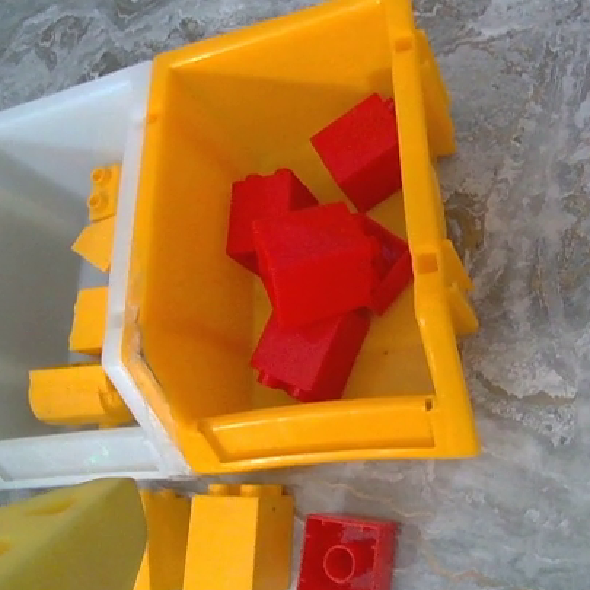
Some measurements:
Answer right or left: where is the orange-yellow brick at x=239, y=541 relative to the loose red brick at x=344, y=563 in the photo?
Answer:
Left.
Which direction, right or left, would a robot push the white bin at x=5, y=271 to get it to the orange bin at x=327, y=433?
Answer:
Right.
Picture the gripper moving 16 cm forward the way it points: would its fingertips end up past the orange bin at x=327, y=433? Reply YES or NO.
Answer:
YES.
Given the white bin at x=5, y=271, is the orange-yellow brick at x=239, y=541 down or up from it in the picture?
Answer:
Down.
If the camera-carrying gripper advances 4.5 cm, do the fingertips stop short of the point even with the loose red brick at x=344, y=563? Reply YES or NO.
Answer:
YES.
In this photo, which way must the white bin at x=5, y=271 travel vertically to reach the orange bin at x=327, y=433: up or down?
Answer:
Down.
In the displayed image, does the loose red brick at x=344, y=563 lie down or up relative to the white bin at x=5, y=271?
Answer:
Down.
